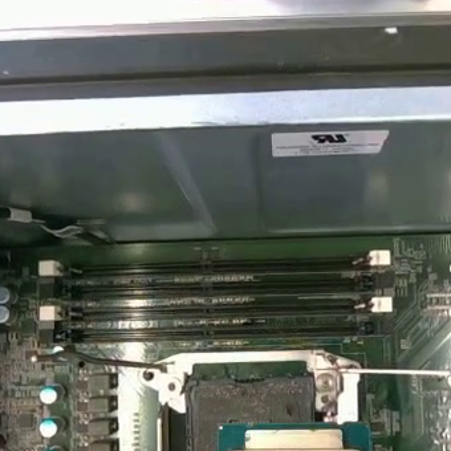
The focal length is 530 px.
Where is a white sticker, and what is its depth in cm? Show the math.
Location: (358, 142)
Edges: (272, 145), (383, 142)
Apparent span = sqrt((383 - 272)**2 + (145 - 142)**2) = 111 px
Actual span ~ 3.0 cm
Depth = focal length * actual span / apparent span = 530 * 3.0 / 111 = 14.3 cm
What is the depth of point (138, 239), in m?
0.249
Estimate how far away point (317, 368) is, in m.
0.242
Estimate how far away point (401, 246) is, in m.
0.248
